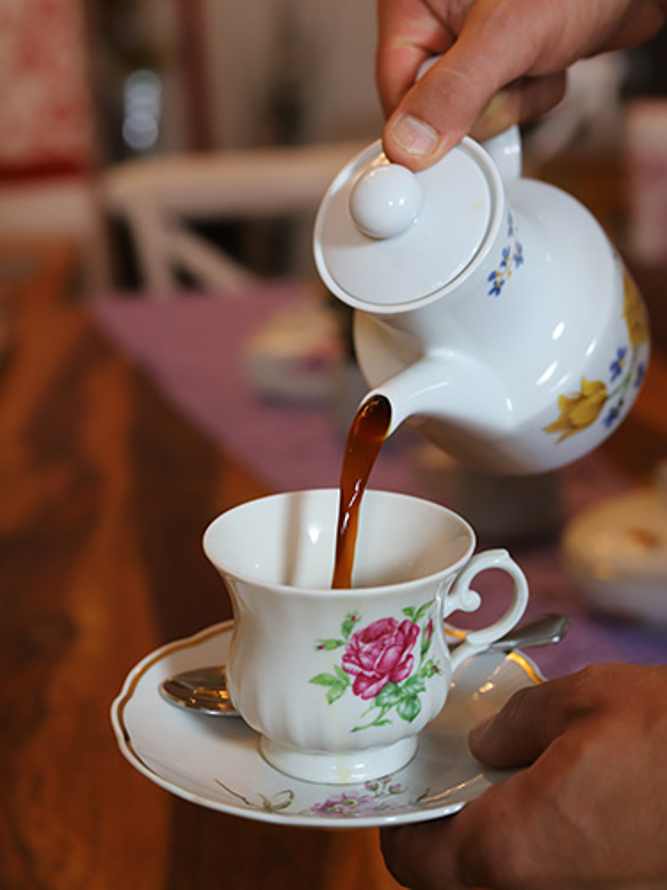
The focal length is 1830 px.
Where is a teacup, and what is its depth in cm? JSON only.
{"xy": [354, 636], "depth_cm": 58.7}
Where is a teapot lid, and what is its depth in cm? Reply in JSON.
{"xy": [404, 225], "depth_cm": 62.8}
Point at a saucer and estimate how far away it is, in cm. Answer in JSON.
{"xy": [290, 800], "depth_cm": 58.9}
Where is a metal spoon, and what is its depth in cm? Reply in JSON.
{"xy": [217, 696], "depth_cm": 63.7}
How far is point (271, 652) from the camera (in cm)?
59.5
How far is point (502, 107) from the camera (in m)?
0.73
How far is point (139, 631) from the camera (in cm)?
81.3
